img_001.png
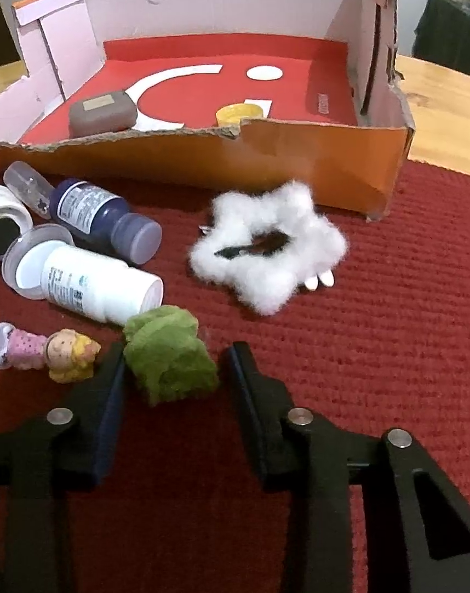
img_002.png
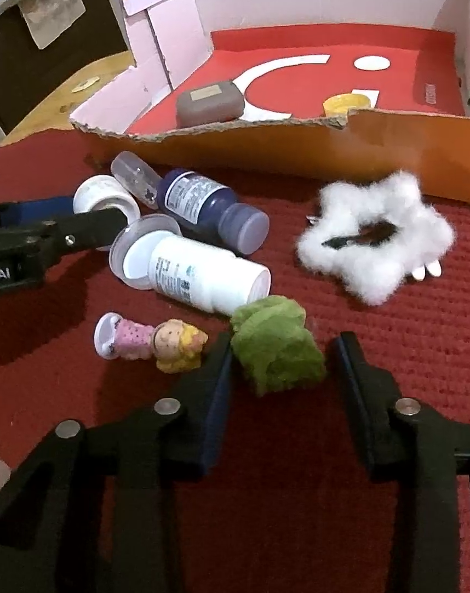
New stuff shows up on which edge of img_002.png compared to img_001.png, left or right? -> Left
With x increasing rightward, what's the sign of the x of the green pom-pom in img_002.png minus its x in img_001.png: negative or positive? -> Positive
